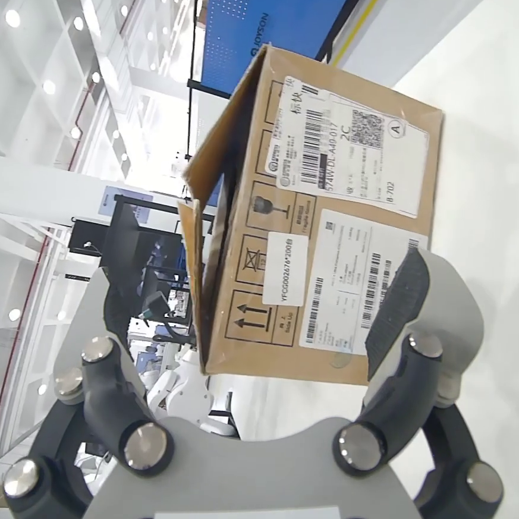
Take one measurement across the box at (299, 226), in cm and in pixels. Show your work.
Physical size ≈ 24.6 cm
Opposite edges: (244, 374), (355, 77)
Size in the image = √((355 − 244)² + (374 − 77)²) = 317 px
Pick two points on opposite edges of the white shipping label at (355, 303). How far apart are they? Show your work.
Physical size ≈ 9.9 cm
Opposite edges: (343, 351), (376, 222)
Size in the image = √((376 − 343)² + (351 − 222)²) = 133 px
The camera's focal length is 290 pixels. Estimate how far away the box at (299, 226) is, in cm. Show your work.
Depth = focal length × physical size ÷ size in the image = 290 × 24.6 ÷ 317 = 22.5 cm
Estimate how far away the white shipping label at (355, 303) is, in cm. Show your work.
Depth = focal length × physical size ÷ size in the image = 290 × 9.9 ÷ 133 = 21.6 cm
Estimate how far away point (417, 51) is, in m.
1.249
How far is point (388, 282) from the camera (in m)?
0.220
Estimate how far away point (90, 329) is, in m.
0.089
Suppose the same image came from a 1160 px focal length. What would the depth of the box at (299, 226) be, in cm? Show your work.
Depth = focal length × physical size ÷ size in the image = 1160 × 24.6 ÷ 317 = 90.0 cm
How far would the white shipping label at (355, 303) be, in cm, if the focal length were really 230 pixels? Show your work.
Depth = focal length × physical size ÷ size in the image = 230 × 9.9 ÷ 133 = 17.1 cm
